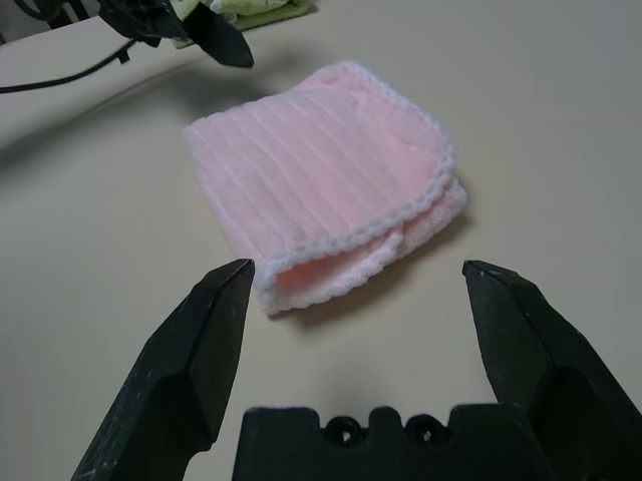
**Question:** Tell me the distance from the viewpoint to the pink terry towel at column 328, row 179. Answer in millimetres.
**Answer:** 226 millimetres or so.

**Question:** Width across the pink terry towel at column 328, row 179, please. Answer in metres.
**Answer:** Probably around 0.138 metres.

